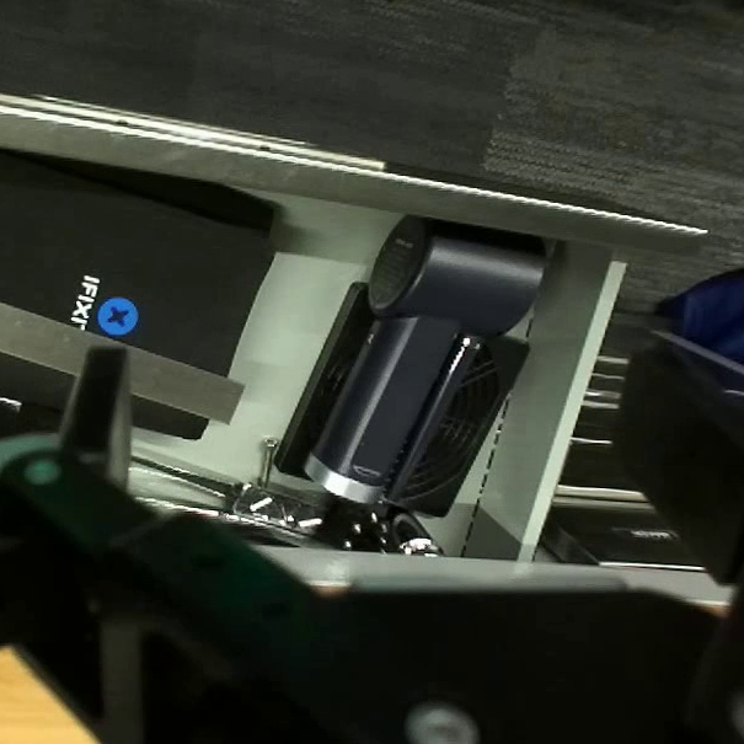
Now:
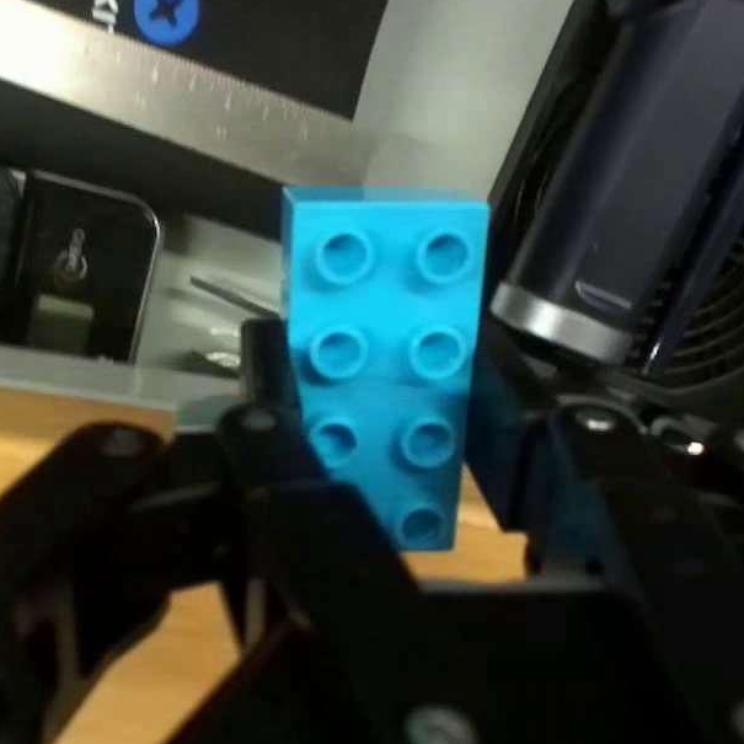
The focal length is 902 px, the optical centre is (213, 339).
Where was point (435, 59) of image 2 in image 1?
[273, 317]
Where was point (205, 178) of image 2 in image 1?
[135, 405]
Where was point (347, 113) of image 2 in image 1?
[225, 373]
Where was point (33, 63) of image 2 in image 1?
[30, 342]
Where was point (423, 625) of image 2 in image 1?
on the gripper
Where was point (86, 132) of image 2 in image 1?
[60, 379]
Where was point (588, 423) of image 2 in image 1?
on the gripper
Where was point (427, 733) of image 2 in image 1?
on the gripper
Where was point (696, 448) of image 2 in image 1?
on the gripper
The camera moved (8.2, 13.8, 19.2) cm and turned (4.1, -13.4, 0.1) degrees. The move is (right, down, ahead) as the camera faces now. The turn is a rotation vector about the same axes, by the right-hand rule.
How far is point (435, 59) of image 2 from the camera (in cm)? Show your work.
In image 1: (273, 317)
Lens distortion: small
Without the rotation = (273, 317) rotated by (-4.1, 13.4, -0.1) degrees = (493, 382)
Shift in y = 382 - 59 = 323 px
Pixels from centre = 382 - 339 = 43 px
Depth = (focal length * move down - pixels from centre * move ahead) / shift = (902 * 13.8 - 43 * 19.2) / 323 = (12447.6 - 825.6) / 323 = 11622 / 323 = 36.0 cm
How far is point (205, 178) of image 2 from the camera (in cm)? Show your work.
In image 1: (135, 405)
Lens distortion: small
Without the rotation = (135, 405) rotated by (-4.1, 13.4, -0.1) degrees = (348, 471)
Shift in y = 471 - 178 = 293 px
Pixels from centre = 471 - 339 = 132 px
Depth = (focal length * move down - pixels from centre * move ahead) / shift = (902 * 13.8 - 132 * 19.2) / 293 = (12447.6 - 2534.4) / 293 = 9913.2 / 293 = 33.8 cm
